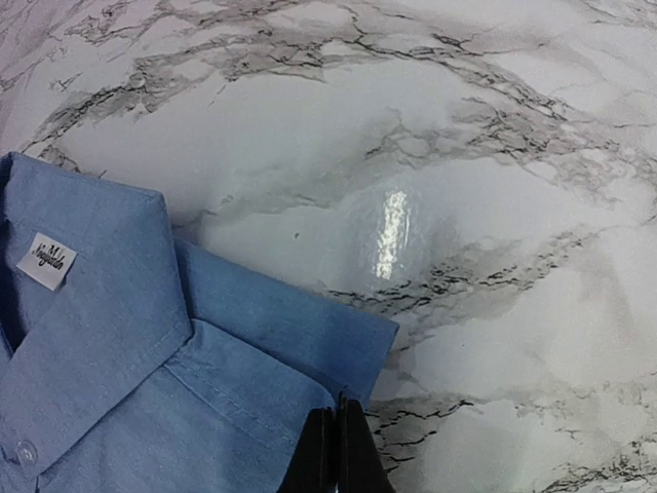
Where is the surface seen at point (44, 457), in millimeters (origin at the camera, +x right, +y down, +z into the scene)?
(-135, 104, 114)

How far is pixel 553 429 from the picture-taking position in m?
0.10

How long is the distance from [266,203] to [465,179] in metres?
0.08

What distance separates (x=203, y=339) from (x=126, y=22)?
0.21 m

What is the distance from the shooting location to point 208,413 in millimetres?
115

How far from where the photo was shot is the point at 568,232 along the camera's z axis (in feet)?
0.38

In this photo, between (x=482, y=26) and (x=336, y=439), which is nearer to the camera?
(x=336, y=439)

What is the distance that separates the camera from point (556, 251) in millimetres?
115

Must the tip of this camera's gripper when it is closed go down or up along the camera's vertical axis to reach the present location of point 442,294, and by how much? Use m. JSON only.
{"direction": "up", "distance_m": 0.034}

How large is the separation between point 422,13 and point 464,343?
149 mm

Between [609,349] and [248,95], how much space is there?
190 mm

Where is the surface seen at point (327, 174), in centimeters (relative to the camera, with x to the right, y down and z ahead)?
(0.3, -2.7, 13.6)

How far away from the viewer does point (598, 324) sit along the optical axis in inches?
4.23

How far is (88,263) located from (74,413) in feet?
0.22

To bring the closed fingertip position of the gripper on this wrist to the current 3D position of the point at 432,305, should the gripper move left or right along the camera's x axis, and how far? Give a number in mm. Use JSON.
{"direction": "right", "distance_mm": 39}

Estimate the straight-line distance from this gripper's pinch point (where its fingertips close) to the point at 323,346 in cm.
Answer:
3.0

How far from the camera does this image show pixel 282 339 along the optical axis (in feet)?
0.40

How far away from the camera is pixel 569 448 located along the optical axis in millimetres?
101

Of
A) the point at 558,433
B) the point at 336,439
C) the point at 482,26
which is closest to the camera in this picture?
the point at 336,439

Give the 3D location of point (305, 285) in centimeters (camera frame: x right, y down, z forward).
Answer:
(-0.5, 1.5, 13.0)

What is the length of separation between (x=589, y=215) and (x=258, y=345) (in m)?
0.14

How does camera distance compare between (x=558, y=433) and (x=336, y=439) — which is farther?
(x=558, y=433)

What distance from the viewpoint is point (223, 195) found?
14.2 centimetres

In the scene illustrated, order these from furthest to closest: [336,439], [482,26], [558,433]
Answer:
1. [482,26]
2. [558,433]
3. [336,439]

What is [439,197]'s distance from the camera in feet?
0.42

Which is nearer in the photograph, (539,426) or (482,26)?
(539,426)

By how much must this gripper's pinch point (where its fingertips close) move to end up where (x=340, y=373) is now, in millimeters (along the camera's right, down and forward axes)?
(6, -7, 22)
